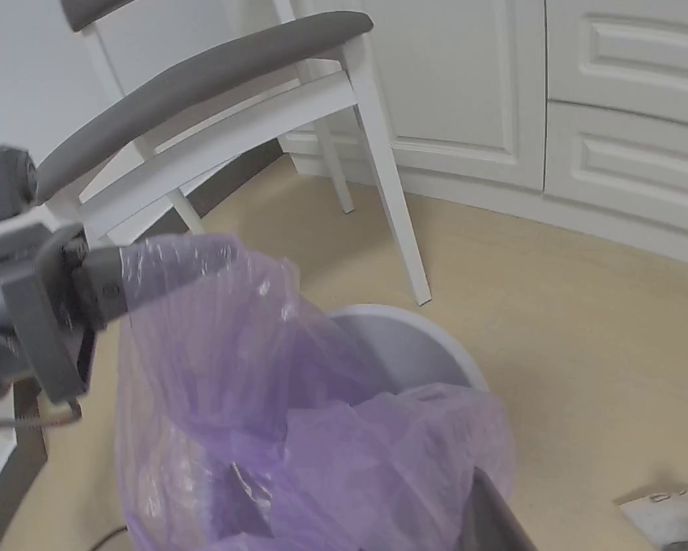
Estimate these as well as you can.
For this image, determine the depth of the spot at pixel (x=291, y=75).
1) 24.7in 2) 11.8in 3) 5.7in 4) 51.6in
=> 1
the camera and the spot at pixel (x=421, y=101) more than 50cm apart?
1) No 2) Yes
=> 2
